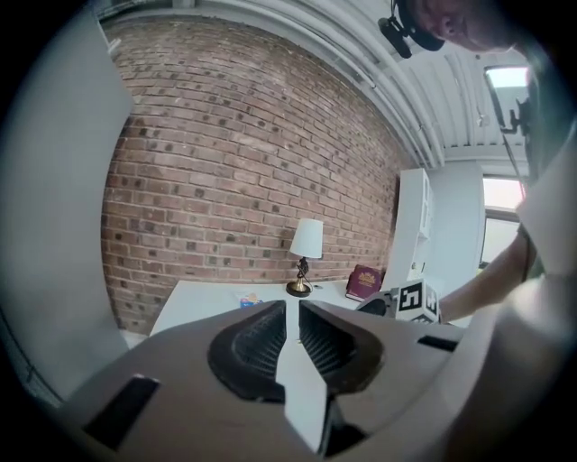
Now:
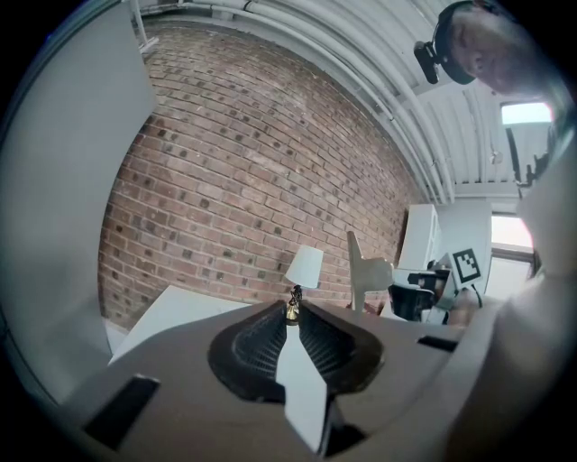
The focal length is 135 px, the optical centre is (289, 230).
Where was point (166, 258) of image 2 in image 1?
[171, 254]
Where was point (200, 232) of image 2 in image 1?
[200, 222]
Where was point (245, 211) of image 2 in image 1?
[241, 194]
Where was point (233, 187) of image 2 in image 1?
[225, 171]
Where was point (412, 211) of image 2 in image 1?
[403, 177]
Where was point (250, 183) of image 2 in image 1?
[241, 166]
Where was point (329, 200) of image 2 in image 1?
[321, 173]
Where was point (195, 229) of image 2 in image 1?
[194, 220]
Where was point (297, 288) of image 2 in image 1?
[302, 261]
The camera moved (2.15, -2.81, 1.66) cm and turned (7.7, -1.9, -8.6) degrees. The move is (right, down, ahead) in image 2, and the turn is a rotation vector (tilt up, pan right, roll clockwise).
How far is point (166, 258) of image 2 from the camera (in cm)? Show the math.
Same point in image 1: (171, 254)
Lens distortion: too large to triangulate
Depth by eye ≈ 47.1 cm
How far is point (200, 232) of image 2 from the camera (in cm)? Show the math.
Same point in image 1: (200, 222)
Lens distortion: too large to triangulate
Depth by eye ≈ 53.2 cm
